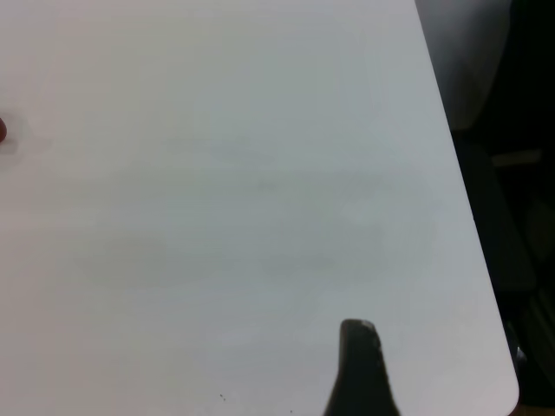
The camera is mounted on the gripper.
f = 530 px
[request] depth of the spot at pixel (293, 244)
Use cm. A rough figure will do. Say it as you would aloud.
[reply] Fifty-two centimetres.
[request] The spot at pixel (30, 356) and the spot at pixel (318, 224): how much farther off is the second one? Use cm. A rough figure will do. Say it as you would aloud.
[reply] Seven centimetres.
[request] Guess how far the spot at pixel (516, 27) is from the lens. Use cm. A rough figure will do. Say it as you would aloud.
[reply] Seventy centimetres.
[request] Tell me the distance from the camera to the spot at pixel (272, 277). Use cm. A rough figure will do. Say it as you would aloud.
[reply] Fifty centimetres.
